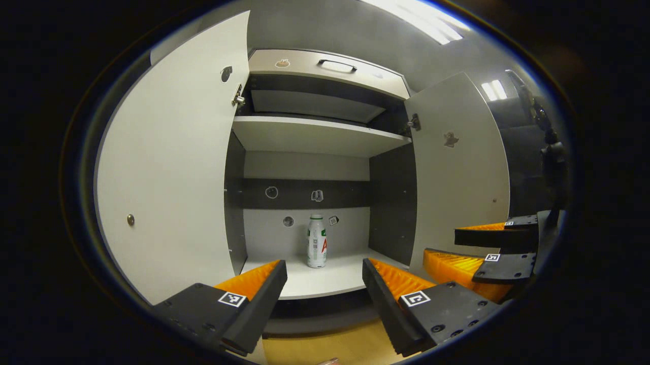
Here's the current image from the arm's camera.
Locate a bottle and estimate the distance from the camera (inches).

column 316, row 248, 18.1 in

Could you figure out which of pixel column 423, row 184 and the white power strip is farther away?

no white power strip visible

